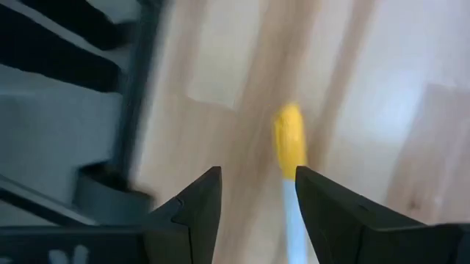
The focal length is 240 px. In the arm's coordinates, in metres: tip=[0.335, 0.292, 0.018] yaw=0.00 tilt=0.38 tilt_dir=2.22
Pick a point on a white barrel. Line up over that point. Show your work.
White barrel: at (295, 219)
Where the gripper would land: (264, 163)
Error right in the picture ≈ 0.018 m
Error up in the picture ≈ -0.030 m
Picture right, in the arm's axes = (cos(yaw), sin(yaw)) = (cos(0.00), sin(0.00)) = (1.000, 0.000)
Picture up, in the arm's axes = (-sin(yaw), cos(yaw)) = (0.000, 1.000)
Move = error right × picture right + error up × picture up = 0.018 × (1.000, 0.000) + (-0.030) × (0.000, 1.000) = (0.018, -0.030) m
Goal = tip + move = (0.335, 0.292) + (0.018, -0.030) = (0.353, 0.262) m
Distance to move = √(0.018² + (-0.030)²) = 0.035 m
Lined up already (within 0.02 m)? 0.035 ≥ 0.02, so no
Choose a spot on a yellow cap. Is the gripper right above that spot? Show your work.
Yellow cap: at (288, 139)
Where the gripper would land: (264, 163)
Error right in the picture ≈ 0.013 m
Error up in the picture ≈ 0.014 m
Picture right, in the arm's axes = (cos(yaw), sin(yaw)) = (cos(0.00), sin(0.00)) = (1.000, 0.000)
Picture up, in the arm's axes = (-sin(yaw), cos(yaw)) = (0.000, 1.000)
Move = error right × picture right + error up × picture up = 0.013 × (1.000, 0.000) + 0.014 × (0.000, 1.000) = (0.013, 0.014) m
Goal = tip + move = (0.335, 0.292) + (0.013, 0.014) = (0.348, 0.306) m
Distance to move = √(0.013² + 0.014²) = 0.019 m
Lined up (within 0.02 m)? 0.019 < 0.02, so yes
